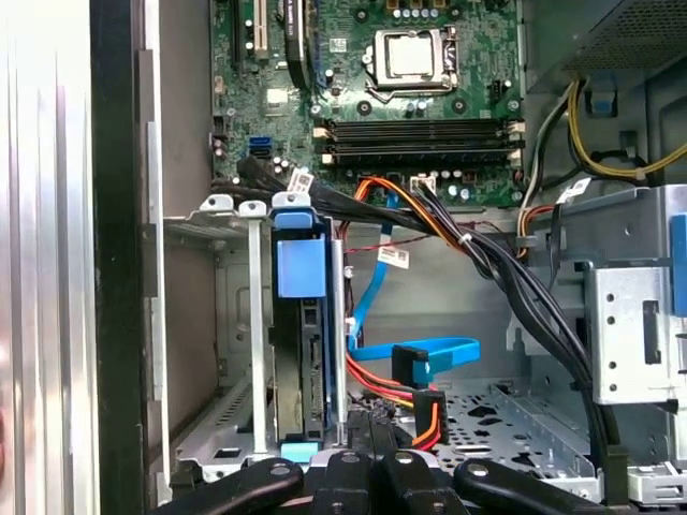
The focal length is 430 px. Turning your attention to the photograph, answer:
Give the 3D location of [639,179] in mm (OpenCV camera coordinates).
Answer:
(202, -57, 286)

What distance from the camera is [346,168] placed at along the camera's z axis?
332 millimetres

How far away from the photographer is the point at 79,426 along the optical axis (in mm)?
350

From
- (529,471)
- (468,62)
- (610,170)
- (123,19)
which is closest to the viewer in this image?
(123,19)

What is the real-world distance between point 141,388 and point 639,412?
0.771 feet

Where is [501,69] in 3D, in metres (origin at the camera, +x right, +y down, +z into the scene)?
(0.127, -0.155, 0.335)

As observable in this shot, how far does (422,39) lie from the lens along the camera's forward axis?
0.331 metres

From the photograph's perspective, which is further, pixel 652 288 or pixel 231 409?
pixel 231 409

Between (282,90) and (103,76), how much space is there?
0.577ft

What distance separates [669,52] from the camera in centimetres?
28.3

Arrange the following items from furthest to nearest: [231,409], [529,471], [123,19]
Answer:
[231,409]
[529,471]
[123,19]

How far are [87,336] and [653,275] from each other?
390 mm

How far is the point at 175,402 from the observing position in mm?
240

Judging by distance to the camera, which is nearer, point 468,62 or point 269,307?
point 269,307

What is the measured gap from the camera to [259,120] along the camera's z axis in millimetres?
333

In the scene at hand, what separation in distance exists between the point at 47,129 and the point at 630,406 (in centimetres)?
45.7

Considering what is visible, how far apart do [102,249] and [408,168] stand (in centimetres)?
22.7

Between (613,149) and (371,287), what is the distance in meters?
0.235

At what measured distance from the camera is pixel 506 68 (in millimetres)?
335

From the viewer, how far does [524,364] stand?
34.6cm

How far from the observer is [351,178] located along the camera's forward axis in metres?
0.333

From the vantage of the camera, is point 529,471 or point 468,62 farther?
point 468,62

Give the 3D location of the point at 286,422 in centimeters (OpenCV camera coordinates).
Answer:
(-2.6, 7.4, 19.7)
